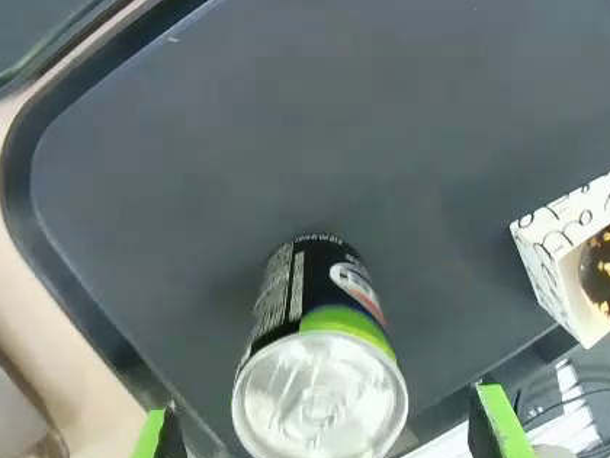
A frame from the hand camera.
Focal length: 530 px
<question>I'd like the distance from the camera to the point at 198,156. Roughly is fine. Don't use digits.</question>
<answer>Two hundred forty-four millimetres.</answer>
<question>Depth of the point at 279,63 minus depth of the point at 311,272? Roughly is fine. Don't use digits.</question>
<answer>Thirty-nine millimetres.</answer>
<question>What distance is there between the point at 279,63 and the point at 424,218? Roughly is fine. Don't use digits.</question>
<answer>One hundred two millimetres.</answer>
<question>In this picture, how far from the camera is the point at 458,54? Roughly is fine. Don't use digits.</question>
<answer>Two hundred thirty-three millimetres.</answer>
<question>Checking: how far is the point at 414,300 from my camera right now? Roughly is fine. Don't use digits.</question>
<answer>Two hundred sixty-five millimetres.</answer>
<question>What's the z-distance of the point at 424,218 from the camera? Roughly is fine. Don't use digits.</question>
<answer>Two hundred fifty-four millimetres.</answer>
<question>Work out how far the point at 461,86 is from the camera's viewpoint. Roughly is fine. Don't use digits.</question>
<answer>Two hundred thirty-seven millimetres.</answer>
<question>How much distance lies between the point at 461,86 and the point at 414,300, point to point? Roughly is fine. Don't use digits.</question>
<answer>One hundred nine millimetres.</answer>
